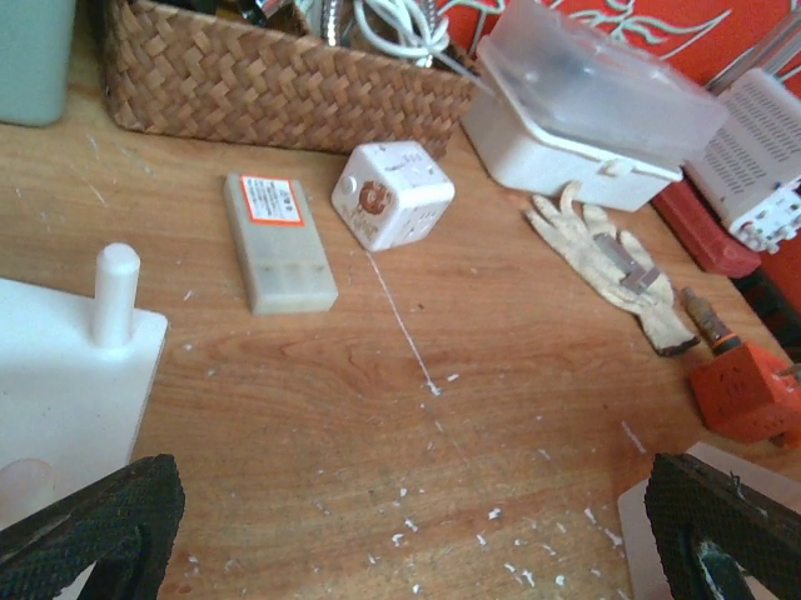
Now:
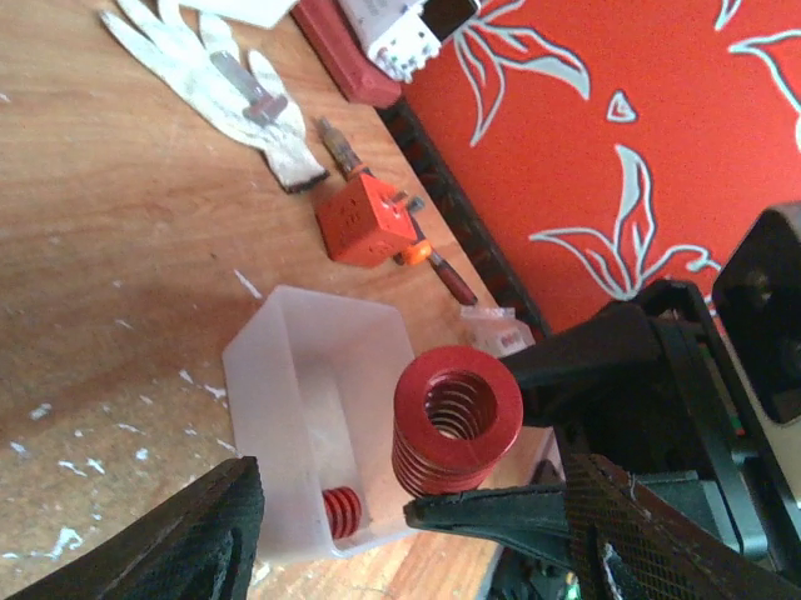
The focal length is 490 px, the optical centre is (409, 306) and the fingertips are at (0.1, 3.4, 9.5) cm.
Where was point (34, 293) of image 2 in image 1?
[490, 415]
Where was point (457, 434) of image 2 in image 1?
out of view
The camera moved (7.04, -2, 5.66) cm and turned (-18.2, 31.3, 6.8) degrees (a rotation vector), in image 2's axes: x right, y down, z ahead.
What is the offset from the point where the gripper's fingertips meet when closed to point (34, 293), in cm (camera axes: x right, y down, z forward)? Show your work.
Same point in image 1: (490, 415)
Lens distortion: small
Without the rotation = (490, 415) rotated by (18.2, -31.3, -6.8) degrees = (215, 262)
Parallax in x = 215 - 34 = 181 px
Pixels from centre = 215 - 409 = -194 px
Depth = (focal length * move right - pixels from centre * move ahead) / parallax = (490 * 7.04 - (-194) * 5.66) / 181 = (3449.6 - (-1098.04)) / 181 = 4547.64 / 181 = 25.1 cm
Right of the camera: about -19.5 cm
Down from the camera: about -0.7 cm
Offset = (right, down, depth) - fingertips = (-19.5, -0.7, 25.1) - (0.1, 3.4, 9.5) = (-19.6, -4.1, 15.6) cm
Between the fingers? no
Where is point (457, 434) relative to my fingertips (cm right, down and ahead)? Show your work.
Same point in image 1: out of view, so can't triangulate
Estimated depth: about 14.0 cm
Right of the camera = (x - centre x) * depth / focal length = (457 - 409) * 14.0 / 490 = 1.4 cm
Down from the camera = (y - centre y) * depth / focal length = (434 - 306) * 14.0 / 490 = 3.7 cm
Offset = (right, down, depth) - fingertips = (1.4, 3.7, 14.0) - (0.1, 3.4, 9.5) = (1.3, 0.3, 4.5) cm
Between the fingers? no
